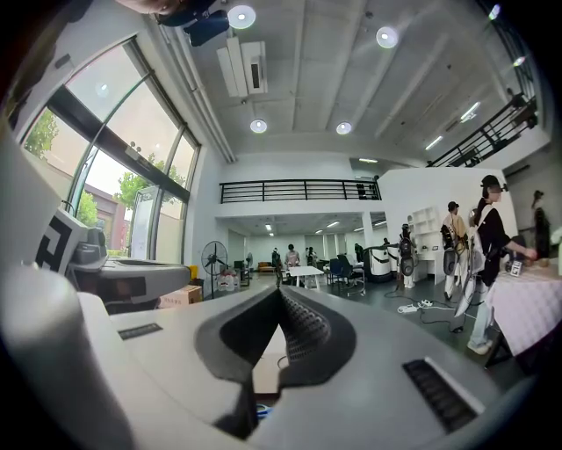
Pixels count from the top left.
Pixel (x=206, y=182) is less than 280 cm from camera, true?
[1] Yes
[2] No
[2] No
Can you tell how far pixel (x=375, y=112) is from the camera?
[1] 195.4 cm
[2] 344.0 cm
[2] 344.0 cm
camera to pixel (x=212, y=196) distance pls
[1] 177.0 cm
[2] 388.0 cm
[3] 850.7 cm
[2] 388.0 cm
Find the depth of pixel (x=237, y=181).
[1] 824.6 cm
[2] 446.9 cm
[2] 446.9 cm
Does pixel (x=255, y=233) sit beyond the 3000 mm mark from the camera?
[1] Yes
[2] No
[1] Yes
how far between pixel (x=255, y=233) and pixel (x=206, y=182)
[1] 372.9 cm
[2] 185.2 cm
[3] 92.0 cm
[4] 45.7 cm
[1] 372.9 cm
